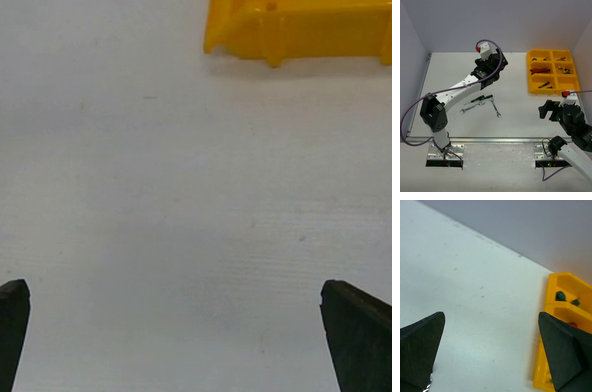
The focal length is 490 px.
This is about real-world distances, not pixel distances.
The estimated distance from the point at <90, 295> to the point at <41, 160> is 13.0 cm.
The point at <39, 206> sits 42.1 cm from the camera.
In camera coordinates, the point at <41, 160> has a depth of 43.3 cm.
